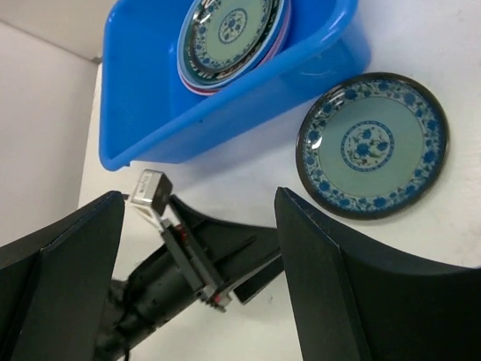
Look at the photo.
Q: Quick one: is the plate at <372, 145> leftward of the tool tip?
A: no
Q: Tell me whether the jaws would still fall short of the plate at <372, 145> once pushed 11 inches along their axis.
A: no
